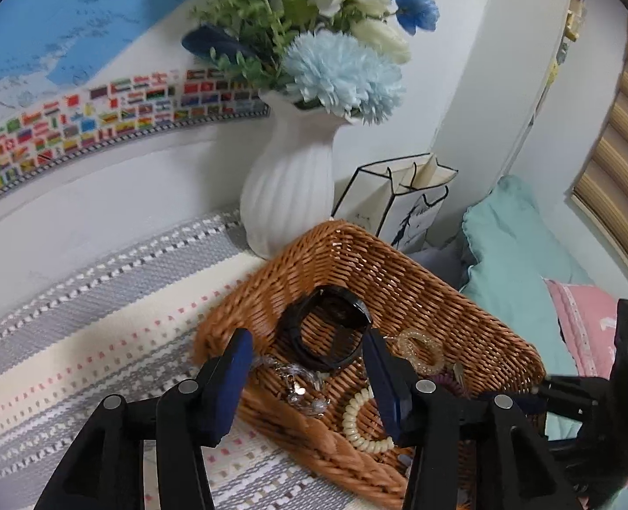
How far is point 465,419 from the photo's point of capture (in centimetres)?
6.0

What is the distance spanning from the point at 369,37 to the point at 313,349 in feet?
0.849

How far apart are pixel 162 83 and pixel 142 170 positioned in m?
0.085

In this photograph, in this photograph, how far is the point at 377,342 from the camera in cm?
10.7

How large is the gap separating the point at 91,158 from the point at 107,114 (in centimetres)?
4.0

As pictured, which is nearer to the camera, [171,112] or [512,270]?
[171,112]

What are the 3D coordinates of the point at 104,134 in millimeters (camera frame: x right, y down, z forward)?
(-172, -101, 157)

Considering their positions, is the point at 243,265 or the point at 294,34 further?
the point at 243,265

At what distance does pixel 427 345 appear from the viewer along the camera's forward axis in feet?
0.759

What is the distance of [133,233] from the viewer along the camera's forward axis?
23.9 cm

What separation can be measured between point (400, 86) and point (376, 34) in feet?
0.159

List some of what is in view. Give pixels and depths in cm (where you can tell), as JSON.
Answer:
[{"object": "teal pillow", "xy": [522, 262], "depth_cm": 48.5}, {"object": "striped woven cloth", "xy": [97, 314], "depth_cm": 18.6}, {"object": "black watch band", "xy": [325, 327]}, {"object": "brown wicker basket", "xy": [404, 270], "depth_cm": 24.4}, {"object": "white ribbed vase", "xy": [290, 191], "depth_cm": 22.3}, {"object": "white paper bag", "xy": [404, 200], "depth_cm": 41.8}]

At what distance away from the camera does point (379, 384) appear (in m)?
0.089

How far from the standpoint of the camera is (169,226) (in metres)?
0.271

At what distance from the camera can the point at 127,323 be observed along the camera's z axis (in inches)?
7.67

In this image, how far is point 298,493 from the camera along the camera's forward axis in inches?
5.51

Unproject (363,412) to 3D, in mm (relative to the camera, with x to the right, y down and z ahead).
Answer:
(38, 120, 179)

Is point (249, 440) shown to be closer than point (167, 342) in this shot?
Yes
